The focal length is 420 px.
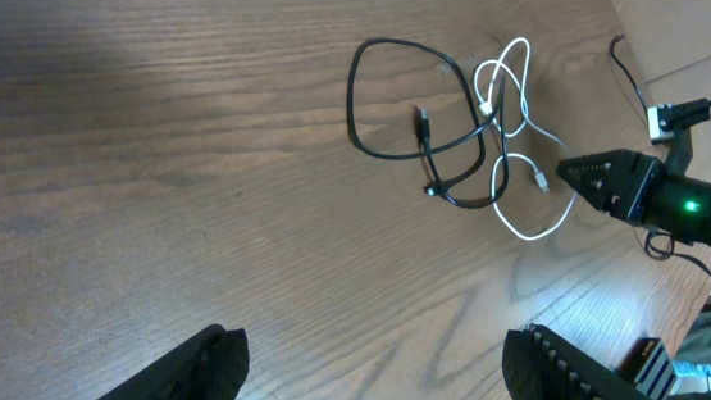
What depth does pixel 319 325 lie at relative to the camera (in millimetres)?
319

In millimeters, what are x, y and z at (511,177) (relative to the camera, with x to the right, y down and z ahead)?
(183, -26, 478)

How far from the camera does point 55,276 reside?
245mm

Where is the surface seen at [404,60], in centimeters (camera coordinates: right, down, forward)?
(5.1, -14.4, 42.9)

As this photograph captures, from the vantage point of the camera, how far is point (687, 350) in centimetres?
109.6

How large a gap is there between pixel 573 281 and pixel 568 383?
48.5 centimetres

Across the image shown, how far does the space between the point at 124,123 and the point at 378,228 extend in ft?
0.677

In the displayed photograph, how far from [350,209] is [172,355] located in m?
0.280

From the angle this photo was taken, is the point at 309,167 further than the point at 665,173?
No

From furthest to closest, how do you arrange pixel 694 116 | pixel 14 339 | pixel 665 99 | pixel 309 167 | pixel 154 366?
pixel 665 99, pixel 694 116, pixel 309 167, pixel 14 339, pixel 154 366

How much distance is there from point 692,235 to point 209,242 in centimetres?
41.3

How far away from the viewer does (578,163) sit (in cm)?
43.1

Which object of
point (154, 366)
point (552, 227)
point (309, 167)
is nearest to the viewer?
point (154, 366)

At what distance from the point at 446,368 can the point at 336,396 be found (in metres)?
0.113

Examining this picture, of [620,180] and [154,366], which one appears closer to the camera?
[154,366]

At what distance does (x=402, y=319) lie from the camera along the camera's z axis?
0.357m

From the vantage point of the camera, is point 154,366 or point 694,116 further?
point 694,116

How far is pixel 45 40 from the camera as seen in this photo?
0.884 feet

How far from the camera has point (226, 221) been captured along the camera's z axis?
0.301m

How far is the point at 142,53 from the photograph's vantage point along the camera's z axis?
0.298 m

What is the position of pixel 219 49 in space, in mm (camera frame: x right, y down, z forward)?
(-105, -117, 328)

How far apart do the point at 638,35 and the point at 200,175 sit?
82.7 cm

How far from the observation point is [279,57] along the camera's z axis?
0.354 metres
